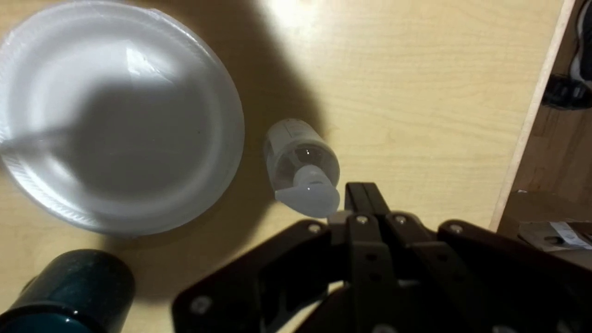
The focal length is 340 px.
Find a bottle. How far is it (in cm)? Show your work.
Location: (301, 160)
Edges: (269, 177), (337, 160)
Size in the image = √((337 - 269)² + (177 - 160)²) = 70 px
Physical size ≈ 5.6 cm
Distance = focal length · physical size / size in the image = 340 · 5.6 / 70 = 27.2 cm
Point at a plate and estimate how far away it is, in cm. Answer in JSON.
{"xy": [122, 120], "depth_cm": 31.9}
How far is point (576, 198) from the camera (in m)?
1.552
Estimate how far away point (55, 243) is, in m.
0.348
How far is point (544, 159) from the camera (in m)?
1.446
